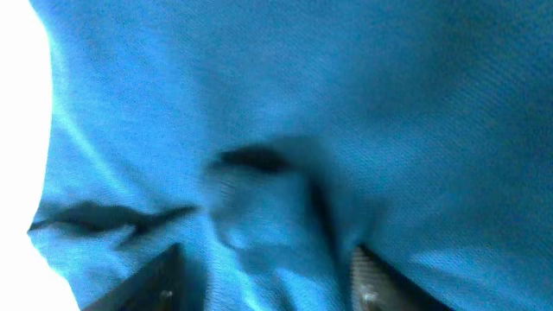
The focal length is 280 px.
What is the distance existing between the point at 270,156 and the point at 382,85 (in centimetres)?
4.5

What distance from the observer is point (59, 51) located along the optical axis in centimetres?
11.8

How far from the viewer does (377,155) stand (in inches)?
3.45

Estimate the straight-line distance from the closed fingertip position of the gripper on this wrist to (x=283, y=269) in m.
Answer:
0.017

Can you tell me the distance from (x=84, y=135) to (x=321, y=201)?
0.112 metres

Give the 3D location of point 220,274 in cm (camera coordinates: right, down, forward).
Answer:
(-2.3, 5.2, 12.2)

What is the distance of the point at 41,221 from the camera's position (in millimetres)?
160

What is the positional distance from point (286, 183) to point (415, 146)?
0.142 ft

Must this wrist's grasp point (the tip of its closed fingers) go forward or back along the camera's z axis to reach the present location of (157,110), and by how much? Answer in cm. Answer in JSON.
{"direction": "forward", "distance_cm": 1.8}

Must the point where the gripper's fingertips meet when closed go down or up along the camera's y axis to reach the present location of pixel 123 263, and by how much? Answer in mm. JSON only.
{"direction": "down", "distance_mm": 19}

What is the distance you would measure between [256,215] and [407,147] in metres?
0.057

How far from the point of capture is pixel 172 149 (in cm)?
11.6

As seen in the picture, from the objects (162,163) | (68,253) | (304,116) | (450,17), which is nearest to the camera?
(450,17)

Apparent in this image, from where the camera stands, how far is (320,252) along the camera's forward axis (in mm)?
103

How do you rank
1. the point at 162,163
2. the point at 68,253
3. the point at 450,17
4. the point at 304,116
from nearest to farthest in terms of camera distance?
1. the point at 450,17
2. the point at 304,116
3. the point at 162,163
4. the point at 68,253

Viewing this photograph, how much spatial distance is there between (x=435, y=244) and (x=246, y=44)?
0.293ft

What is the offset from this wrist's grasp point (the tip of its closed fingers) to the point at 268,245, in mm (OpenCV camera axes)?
(-2, 0, 12)

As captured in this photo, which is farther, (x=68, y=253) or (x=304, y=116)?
(x=68, y=253)

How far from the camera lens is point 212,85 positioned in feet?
0.336

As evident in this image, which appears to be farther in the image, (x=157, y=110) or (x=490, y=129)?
(x=157, y=110)

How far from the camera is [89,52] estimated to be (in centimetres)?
11.3

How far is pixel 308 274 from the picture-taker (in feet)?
0.344

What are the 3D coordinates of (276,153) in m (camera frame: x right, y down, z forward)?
(0.001, 0.000, 0.102)

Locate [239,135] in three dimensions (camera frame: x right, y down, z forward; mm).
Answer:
(-13, -7, 105)

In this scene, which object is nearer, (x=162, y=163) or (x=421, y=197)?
(x=421, y=197)

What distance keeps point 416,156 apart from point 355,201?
24 millimetres

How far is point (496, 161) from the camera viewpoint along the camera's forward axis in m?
0.077
